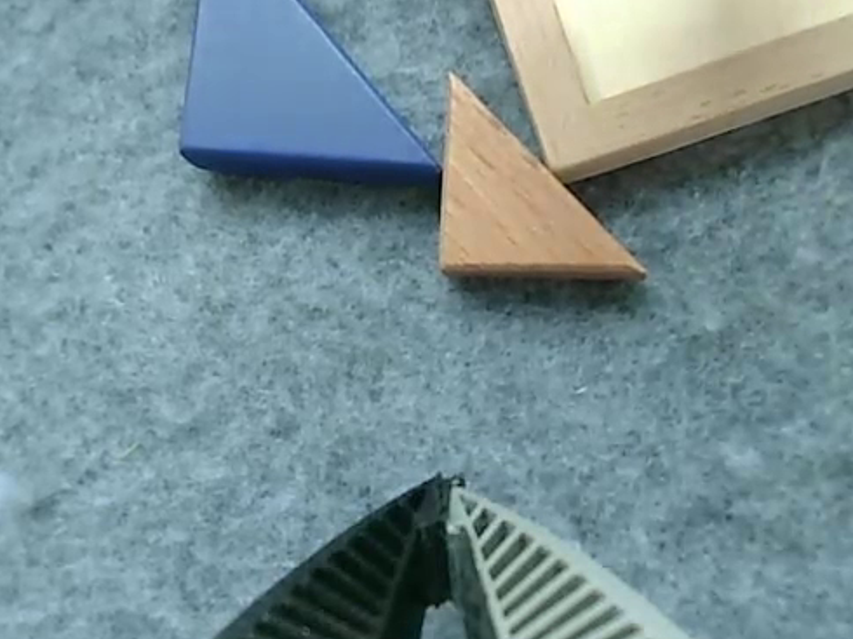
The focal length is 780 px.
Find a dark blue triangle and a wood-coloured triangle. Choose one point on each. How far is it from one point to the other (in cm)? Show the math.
Dark blue triangle: at (291, 91), depth ≈ 13.7 cm
Wood-coloured triangle: at (507, 204), depth ≈ 13.0 cm
Gap across the image ≈ 4.3 cm
Depth gap = 13.7 - 13.0 = 0.7 cm
Distance = √(gap across the image² + depth gap²) = √(4.3² + 0.7²) = 4.4 cm
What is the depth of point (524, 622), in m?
0.093
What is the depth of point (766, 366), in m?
0.131
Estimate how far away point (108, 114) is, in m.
0.151
